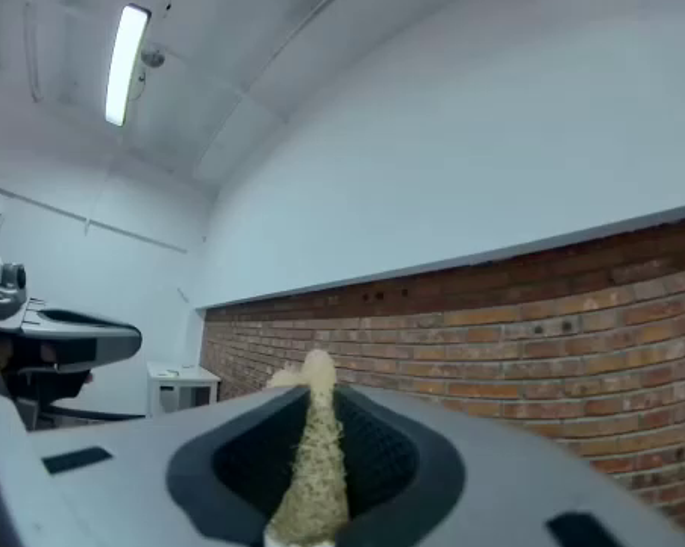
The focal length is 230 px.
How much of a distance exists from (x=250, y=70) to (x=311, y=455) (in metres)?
2.220

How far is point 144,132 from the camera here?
1764 millimetres

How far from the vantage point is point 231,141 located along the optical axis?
2059 mm

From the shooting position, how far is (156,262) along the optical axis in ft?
7.237

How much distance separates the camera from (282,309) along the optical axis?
55.09 inches

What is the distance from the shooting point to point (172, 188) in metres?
2.430

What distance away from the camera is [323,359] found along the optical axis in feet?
0.402

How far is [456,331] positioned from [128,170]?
11.785ft

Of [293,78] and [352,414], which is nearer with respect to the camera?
[352,414]

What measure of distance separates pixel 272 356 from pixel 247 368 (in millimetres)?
333

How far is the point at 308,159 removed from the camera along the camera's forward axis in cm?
137.9

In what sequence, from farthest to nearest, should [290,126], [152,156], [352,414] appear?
[152,156], [290,126], [352,414]

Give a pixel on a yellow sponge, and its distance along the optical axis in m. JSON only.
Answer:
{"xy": [315, 461], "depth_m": 0.092}

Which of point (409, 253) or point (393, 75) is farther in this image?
point (393, 75)

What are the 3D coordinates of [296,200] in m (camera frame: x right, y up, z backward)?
(-0.278, 0.445, -1.343)

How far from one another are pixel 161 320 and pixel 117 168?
1.969m

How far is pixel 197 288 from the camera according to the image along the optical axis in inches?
93.52

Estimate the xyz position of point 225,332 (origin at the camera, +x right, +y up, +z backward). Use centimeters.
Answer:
(-106.9, -54.7, -191.1)
